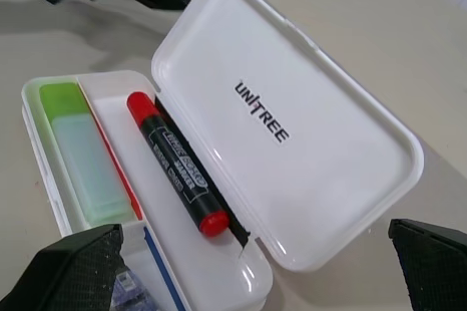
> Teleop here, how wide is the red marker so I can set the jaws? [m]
About 0.017 m, judging by the image.
